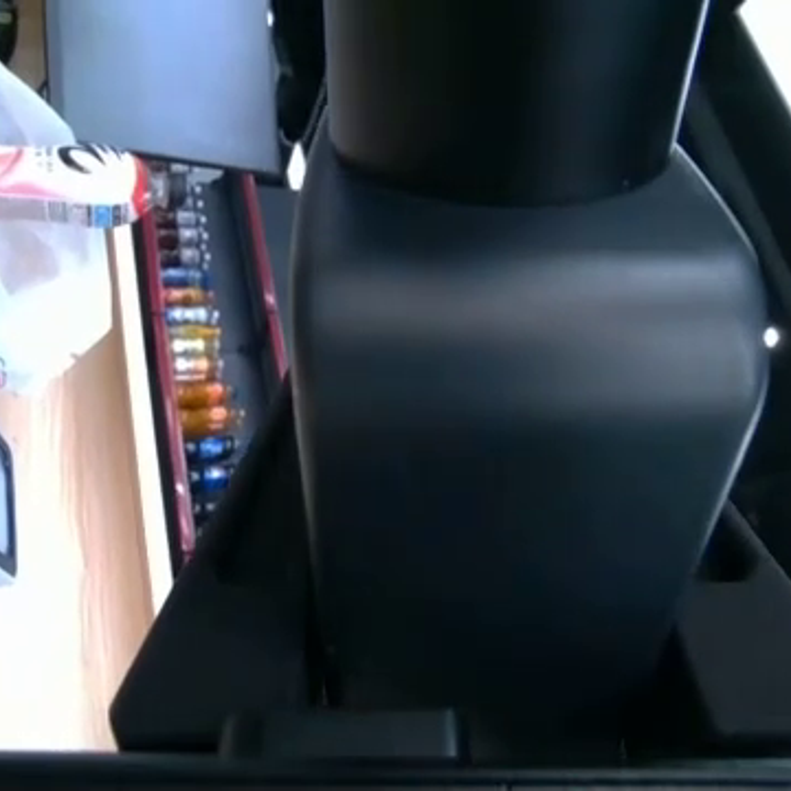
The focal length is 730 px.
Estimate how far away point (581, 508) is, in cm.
6.1
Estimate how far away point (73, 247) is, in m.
0.660
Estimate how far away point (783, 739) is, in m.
0.066
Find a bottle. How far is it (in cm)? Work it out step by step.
Position in the image: (78, 183)
Opposite edges: (18, 219), (22, 147)
Size in the image = sqrt((22 - 18)^2 + (219 - 147)^2) = 72 px
Real size ≈ 5.6 cm
Distance = focal length * real size / size in the image = 730 * 5.6 / 72 = 56.8 cm
